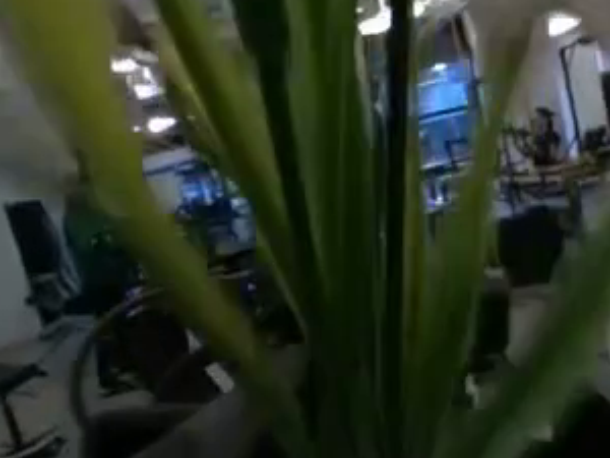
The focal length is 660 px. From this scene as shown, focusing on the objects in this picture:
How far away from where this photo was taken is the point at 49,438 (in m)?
3.753

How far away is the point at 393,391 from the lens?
0.087 m

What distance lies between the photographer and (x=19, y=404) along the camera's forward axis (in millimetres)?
4250

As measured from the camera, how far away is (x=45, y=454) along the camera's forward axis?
145.33 inches
